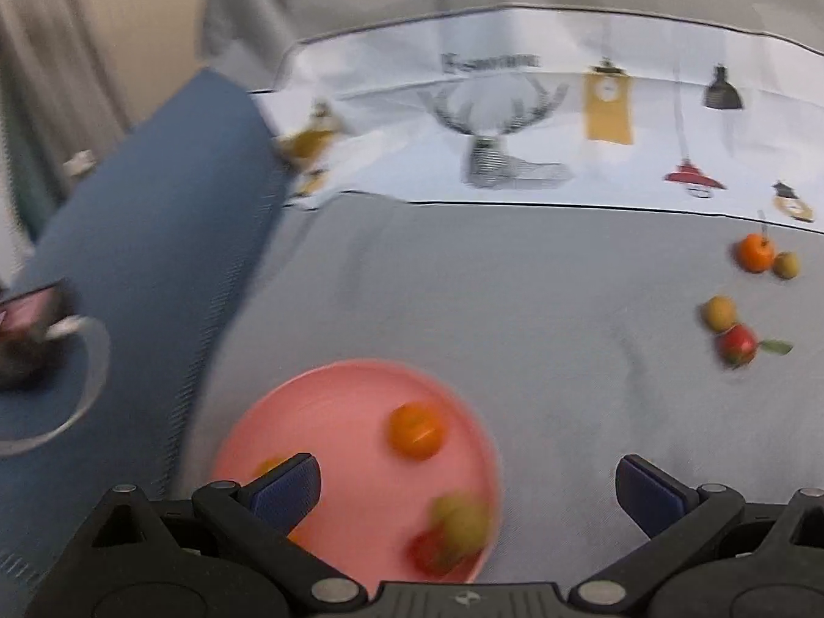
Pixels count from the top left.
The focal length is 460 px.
Question: Which direction should a lid resting on the round orange @ column 416, row 426 be shifted in the image to cover the yellowish fruit @ column 719, row 311 instead, left or right?
Answer: Right.

Question: To move the view from the round orange @ column 416, row 426 over to the yellowish fruit @ column 719, row 311, should the camera pan left or right?
Answer: Right.

